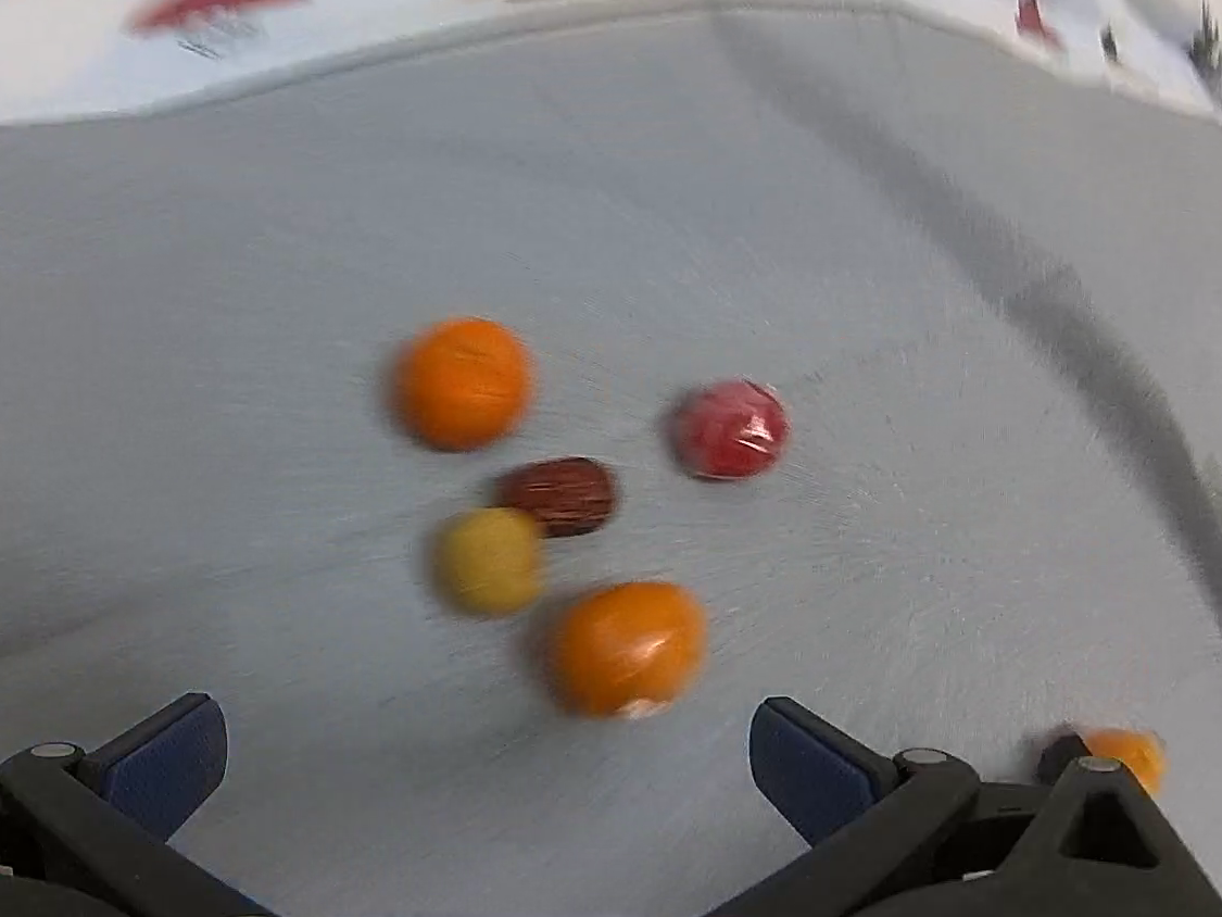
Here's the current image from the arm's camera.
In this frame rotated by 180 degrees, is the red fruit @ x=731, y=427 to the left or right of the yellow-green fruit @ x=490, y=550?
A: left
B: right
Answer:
A
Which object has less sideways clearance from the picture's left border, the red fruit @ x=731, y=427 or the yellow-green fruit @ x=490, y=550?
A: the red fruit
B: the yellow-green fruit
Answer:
B
